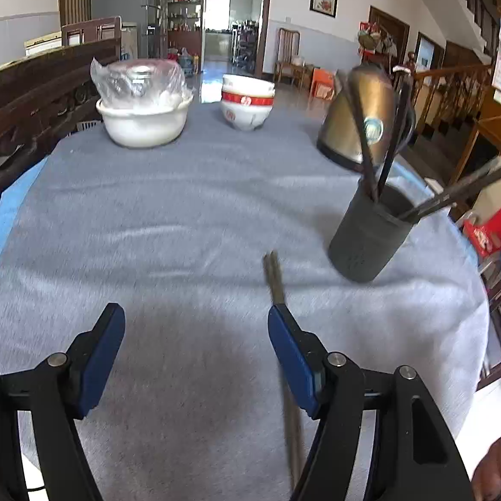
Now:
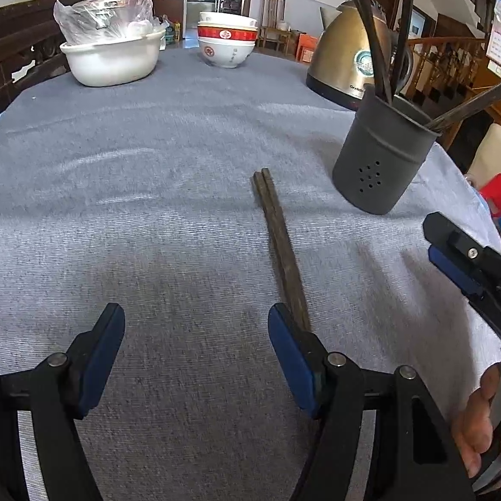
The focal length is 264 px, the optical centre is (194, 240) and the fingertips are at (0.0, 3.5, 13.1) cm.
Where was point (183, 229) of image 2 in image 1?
[212, 302]
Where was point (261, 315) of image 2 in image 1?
[265, 362]
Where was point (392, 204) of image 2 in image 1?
[375, 274]
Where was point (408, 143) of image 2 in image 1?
[387, 234]
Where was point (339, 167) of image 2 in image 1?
[334, 244]
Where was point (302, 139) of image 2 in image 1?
[307, 216]
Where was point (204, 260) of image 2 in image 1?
[225, 324]
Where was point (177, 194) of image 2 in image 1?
[206, 272]
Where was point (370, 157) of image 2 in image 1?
[356, 243]
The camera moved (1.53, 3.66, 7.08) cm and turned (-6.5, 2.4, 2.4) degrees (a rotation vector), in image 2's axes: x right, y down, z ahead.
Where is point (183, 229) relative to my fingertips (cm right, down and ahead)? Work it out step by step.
Same point in image 1: (212, 302)
Lens distortion: small
With the camera's turn undone = (212, 302) rotated by (6.5, -2.4, -2.4) degrees = (203, 270)
Shift in y = 270 − 229 = 41 px
Pixels from centre = 270 − 240 = 30 px
Depth = (focal length × move down − pixels from centre × move ahead) / shift = (264 × 3.66 − 30 × 7.08) / 41 = (966.24 − 212.4) / 41 = 753.84 / 41 = 18.4 cm
Right of the camera = (x − centre x) × depth / focal length = (183 − 194) × 18.4 / 264 = -0.8 cm
Down from the camera = (y − centre y) × depth / focal length = (229 − 240) × 18.4 / 264 = -0.8 cm
Offset = (right, down, depth) − fingertips = (-0.8, -0.8, 18.4) − (0.0, 3.5, 13.1) = (-0.8, -4.3, 5.3) cm
Is that point where the fingertips would close? no
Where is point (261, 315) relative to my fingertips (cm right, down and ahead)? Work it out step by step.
Same point in image 1: (265, 362)
Lens distortion: too large to triangulate
Depth ≈ 14.5 cm
Right of the camera ≈ 3.9 cm
Down from the camera ≈ 4.4 cm
Offset = (right, down, depth) − fingertips = (3.9, 4.4, 14.5) − (0.0, 3.5, 13.1) = (3.9, 0.9, 1.4) cm
Is that point where the fingertips would close? maybe
